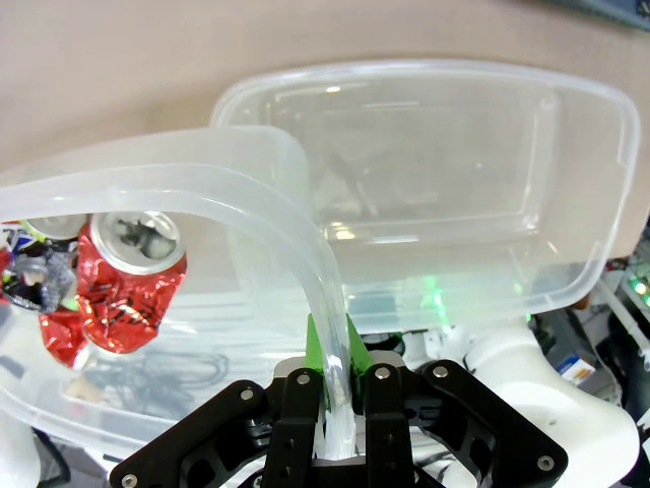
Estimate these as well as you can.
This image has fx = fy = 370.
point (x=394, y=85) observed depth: 289 mm
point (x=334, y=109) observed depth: 299 mm
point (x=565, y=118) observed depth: 298 mm
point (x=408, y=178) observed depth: 335 mm
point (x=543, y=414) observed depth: 347 mm
